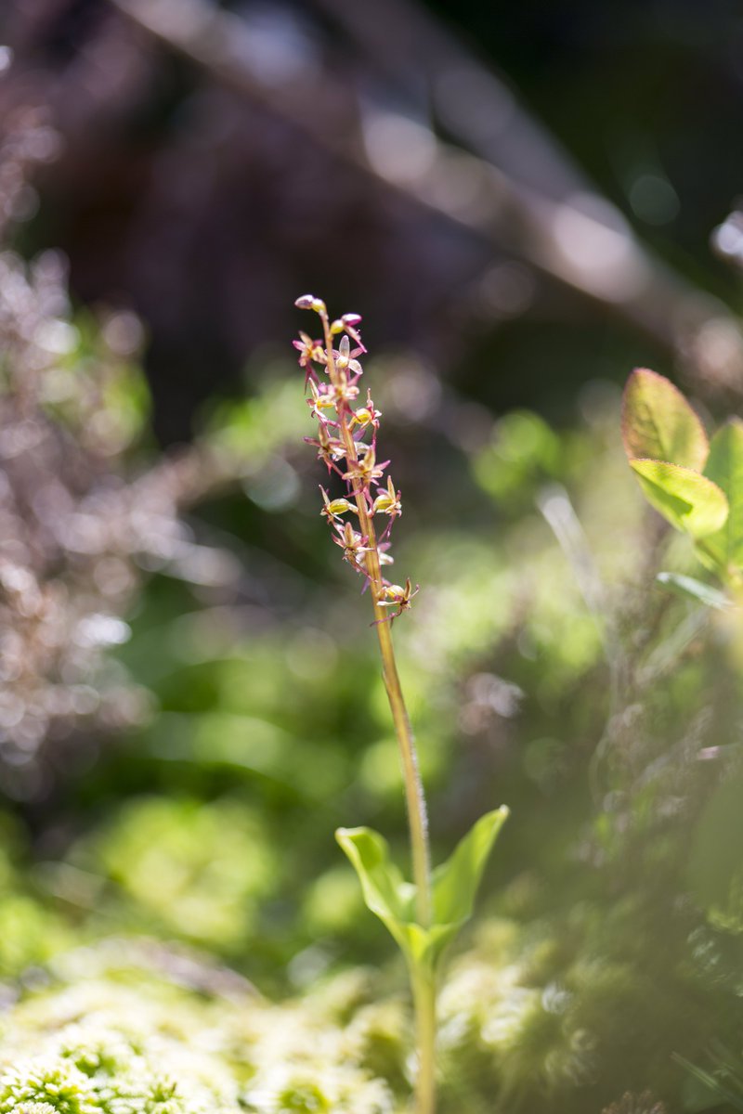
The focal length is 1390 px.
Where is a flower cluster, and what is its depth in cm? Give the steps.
Location: (352, 455)
Opposite edges: (314, 296), (387, 619)
Size in pixels = sqrt((387 - 314)^2 + (619 - 296)^2) = 331 px
Real size ≈ 4.4 cm
Distance from the camera = focal length * real size / size in pixels = 1390 * 4.4 / 331 = 18.5 cm
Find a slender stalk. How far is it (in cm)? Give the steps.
Location: (392, 669)
Opposite edges: (325, 318), (425, 926)
Size in pixels = sqrt((425 - 325)^2 + (926 - 318)^2) = 616 px
Real size ≈ 8.6 cm
Distance from the camera = focal length * real size / size in pixels = 1390 * 8.6 / 616 = 19.4 cm
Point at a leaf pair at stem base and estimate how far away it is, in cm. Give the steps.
Location: (402, 892)
Opposite edges: (367, 906), (485, 865)
Size in pixels = sqrt((485 - 367)^2 + (906 - 865)^2) = 125 px
Real size ≈ 1.8 cm
Distance from the camera = focal length * real size / size in pixels = 1390 * 1.8 / 125 = 20.0 cm
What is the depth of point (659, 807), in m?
0.224
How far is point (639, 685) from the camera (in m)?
0.232
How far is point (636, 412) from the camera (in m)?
0.205
